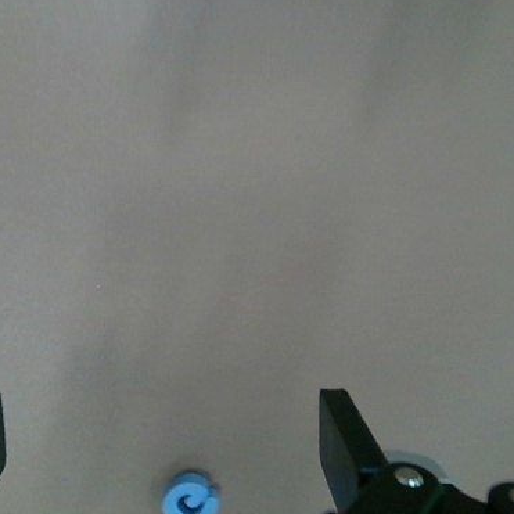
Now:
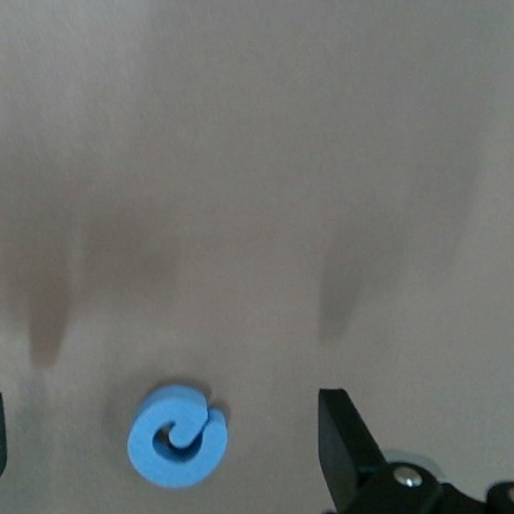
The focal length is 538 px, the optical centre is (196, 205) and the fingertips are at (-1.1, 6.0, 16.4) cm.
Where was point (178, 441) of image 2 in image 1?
[191, 505]
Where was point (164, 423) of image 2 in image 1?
[182, 495]
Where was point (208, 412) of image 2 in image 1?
[208, 489]
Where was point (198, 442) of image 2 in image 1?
[203, 505]
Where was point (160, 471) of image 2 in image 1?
out of view
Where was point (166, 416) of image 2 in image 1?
[183, 492]
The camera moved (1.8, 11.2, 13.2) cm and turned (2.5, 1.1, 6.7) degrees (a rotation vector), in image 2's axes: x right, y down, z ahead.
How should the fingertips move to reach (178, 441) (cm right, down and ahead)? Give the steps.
In image 1: (191, 505)
Lens distortion: small
With the camera's turn undone = (191, 505) rotated by (-2.5, -1.1, -6.7) degrees = (218, 536)
Disparity in y = 536 - 441 = 95 px
Pixels from centre = 536 - 205 = 331 px
Depth = (focal length * move down - pixels from centre * move ahead) / disparity = (538 * 11.2 - 331 * 13.2) / 95 = (6025.6 - 4369.2) / 95 = 1656.4 / 95 = 17.4 cm
Right of the camera = (x - centre x) * depth / focal length = (178 - 196) * 17.4 / 538 = -0.6 cm
Down from the camera = (y - centre y) * depth / focal length = (441 - 205) * 17.4 / 538 = 7.6 cm
From the fingertips = (right, down, depth) - fingertips = (-0.6, 7.6, 17.4) - (-1.1, 6.0, 16.4) = (0.5, 1.6, 1.0) cm
Between the fingers? no
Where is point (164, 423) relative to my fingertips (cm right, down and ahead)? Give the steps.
In image 1: (182, 495)
Lens distortion: small
With the camera's turn undone = (182, 495) rotated by (-2.5, -1.1, -6.7) degrees = (207, 526)
Disparity in y = 526 - 423 = 103 px
Pixels from centre = 526 - 205 = 321 px
Depth = (focal length * move down - pixels from centre * move ahead) / disparity = (538 * 11.2 - 321 * 13.2) / 103 = (6025.6 - 4237.2) / 103 = 1788.4 / 103 = 17.4 cm
Right of the camera = (x - centre x) * depth / focal length = (164 - 196) * 17.4 / 538 = -1.0 cm
Down from the camera = (y - centre y) * depth / focal length = (423 - 205) * 17.4 / 538 = 7.1 cm
From the fingertips = (right, down, depth) - fingertips = (-1.0, 7.1, 17.4) - (-1.1, 6.0, 16.4) = (0.1, 1.1, 1.0) cm
Between the fingers? maybe
